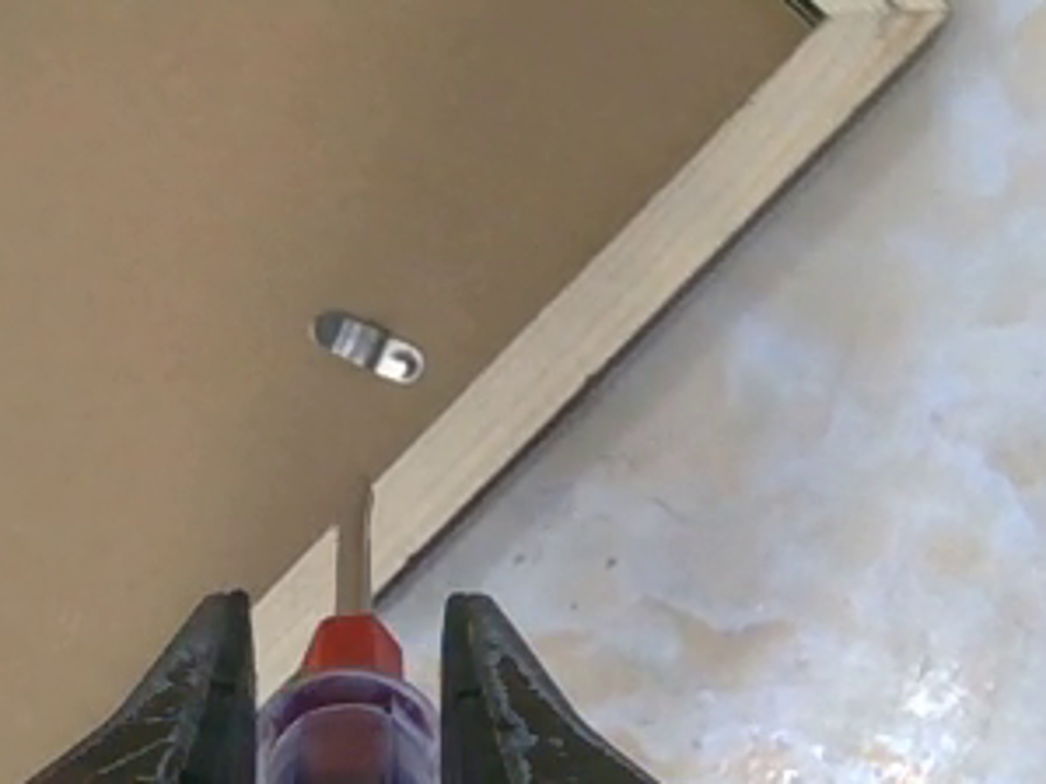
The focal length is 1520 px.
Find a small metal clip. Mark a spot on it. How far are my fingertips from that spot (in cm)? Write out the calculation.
Where the fingertips would meet: pixel (359, 632), depth ~ 14.9 cm
Small metal clip: pixel (351, 341), depth ~ 30.6 cm
Forward = object depth - fingertip depth = 30.6 - 14.9 = 15.7 cm
Right of the fingertips ~ -0.6 cm
Down from the fingertips ~ -3.7 cm
Straight-line distance = sqrt(forward**2 + right**2 + down**2) = sqrt(15.7**2 + (-0.6)**2 + (-3.7)**2) = 16.1 cm
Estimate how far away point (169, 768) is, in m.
0.100
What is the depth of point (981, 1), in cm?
28.7
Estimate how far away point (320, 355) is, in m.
0.307
